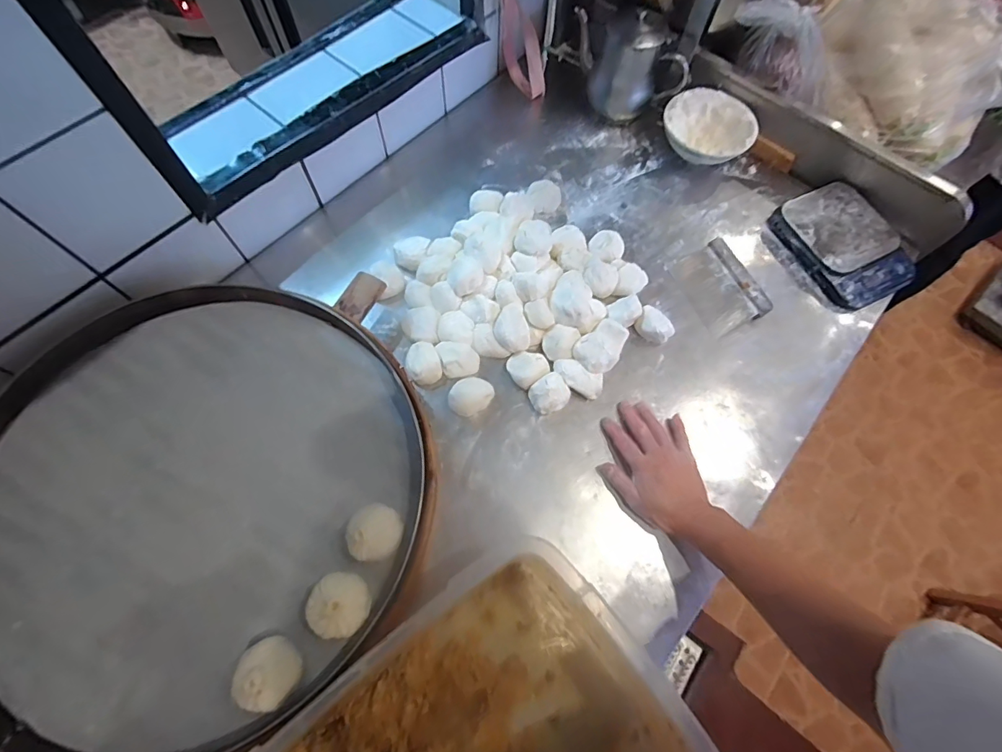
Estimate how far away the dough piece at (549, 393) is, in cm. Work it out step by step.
Edges: (532, 406), (566, 383)
Real size ~ 5.6 cm
Size in the image = sqrt((566 - 532)**2 + (406 - 383)**2) = 41 px
Focal length ~ 450 px
Depth = focal length * real size / size in the image = 450 * 5.6 / 41 = 61.5 cm
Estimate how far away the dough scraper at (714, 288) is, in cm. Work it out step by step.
Edges: (696, 251), (744, 323)
Real size ~ 13.5 cm
Size in the image = sqrt((744 - 696)**2 + (323 - 251)**2) = 87 px
Depth = focal length * real size / size in the image = 450 * 13.5 / 87 = 69.8 cm
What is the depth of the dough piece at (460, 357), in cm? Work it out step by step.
Edges: (439, 358), (480, 358)
Real size ~ 5.8 cm
Size in the image = 480 - 439 = 41 px
Depth = focal length * real size / size in the image = 450 * 5.8 / 41 = 63.7 cm
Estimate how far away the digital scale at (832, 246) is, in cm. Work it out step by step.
Edges: (802, 194), (888, 296)
Real size ~ 21.7 cm
Size in the image = sqrt((888 - 802)**2 + (296 - 194)**2) = 133 px
Depth = focal length * real size / size in the image = 450 * 21.7 / 133 = 73.4 cm
